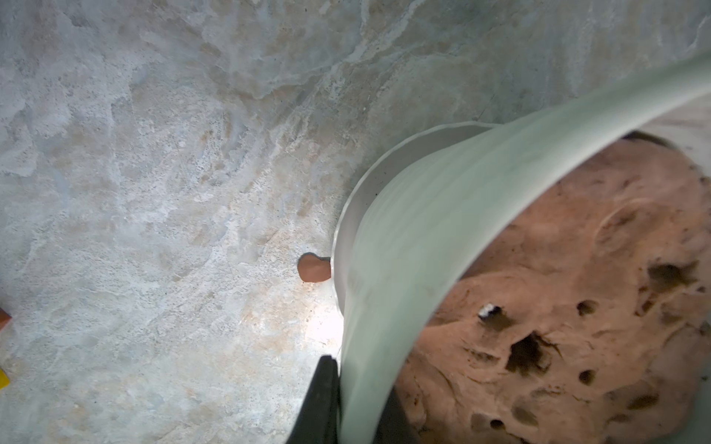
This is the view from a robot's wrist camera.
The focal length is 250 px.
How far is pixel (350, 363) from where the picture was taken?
7 centimeters.
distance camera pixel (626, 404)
12 centimeters.
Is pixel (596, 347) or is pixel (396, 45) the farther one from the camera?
Pixel (396, 45).
